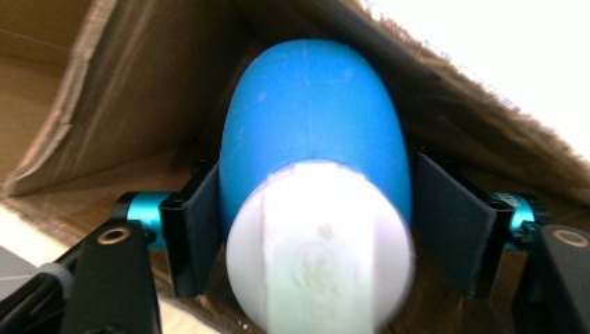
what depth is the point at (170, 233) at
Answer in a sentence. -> The distance from the camera to the point at (170, 233) is 0.070 metres.
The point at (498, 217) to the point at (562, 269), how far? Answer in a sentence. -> The distance of the point at (498, 217) from the point at (562, 269) is about 0.015 metres.
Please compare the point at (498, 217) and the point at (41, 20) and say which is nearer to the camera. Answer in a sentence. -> Of the point at (498, 217) and the point at (41, 20), the lower depth value goes to the point at (498, 217).
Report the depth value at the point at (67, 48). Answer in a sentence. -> The camera is separated from the point at (67, 48) by 0.194 metres.
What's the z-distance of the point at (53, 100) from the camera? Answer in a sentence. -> Along the camera's viewing axis, the point at (53, 100) is 0.158 metres out.
